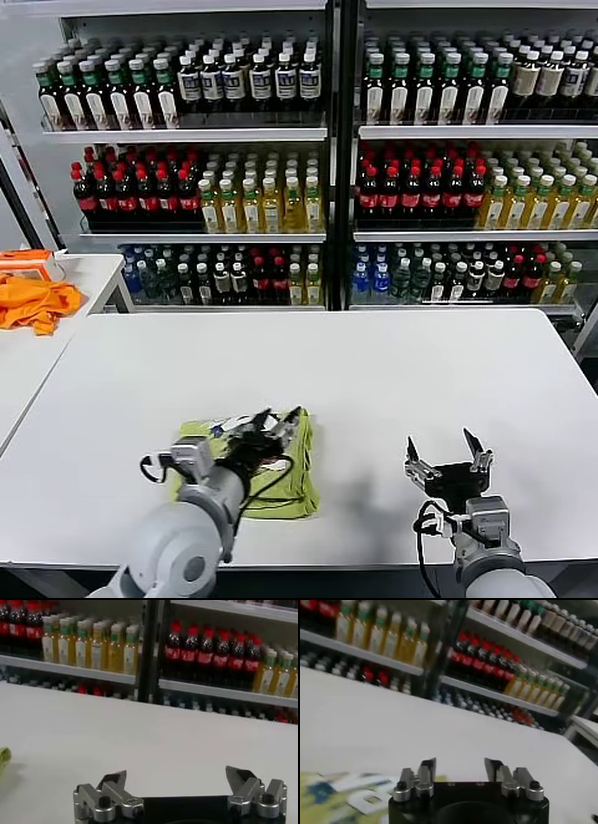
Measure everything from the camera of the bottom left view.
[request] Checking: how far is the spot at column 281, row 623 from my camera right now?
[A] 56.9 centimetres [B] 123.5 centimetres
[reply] [B] 123.5 centimetres
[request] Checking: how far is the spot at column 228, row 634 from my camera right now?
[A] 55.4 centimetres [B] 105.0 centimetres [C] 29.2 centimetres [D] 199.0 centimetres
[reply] [B] 105.0 centimetres
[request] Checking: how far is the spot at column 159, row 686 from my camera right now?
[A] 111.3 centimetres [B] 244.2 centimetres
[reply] [A] 111.3 centimetres
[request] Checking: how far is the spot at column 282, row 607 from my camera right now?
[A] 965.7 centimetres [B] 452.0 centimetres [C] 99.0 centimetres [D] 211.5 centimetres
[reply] [C] 99.0 centimetres
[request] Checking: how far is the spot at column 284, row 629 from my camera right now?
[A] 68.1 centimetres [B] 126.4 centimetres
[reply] [B] 126.4 centimetres
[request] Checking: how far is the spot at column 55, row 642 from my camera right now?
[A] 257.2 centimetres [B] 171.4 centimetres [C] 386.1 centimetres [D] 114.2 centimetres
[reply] [D] 114.2 centimetres
